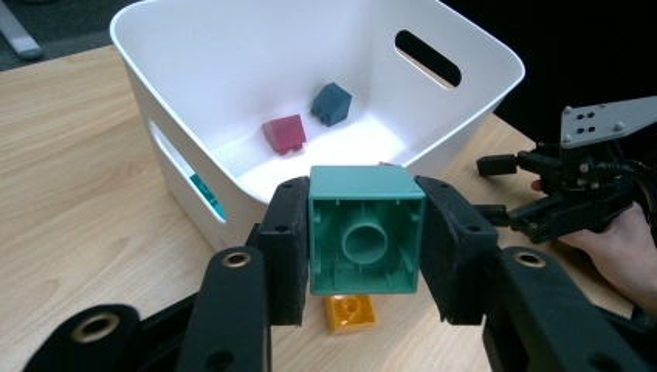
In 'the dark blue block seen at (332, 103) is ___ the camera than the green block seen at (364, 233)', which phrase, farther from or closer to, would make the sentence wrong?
Closer to
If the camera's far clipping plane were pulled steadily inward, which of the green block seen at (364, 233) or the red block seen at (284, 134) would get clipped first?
The red block
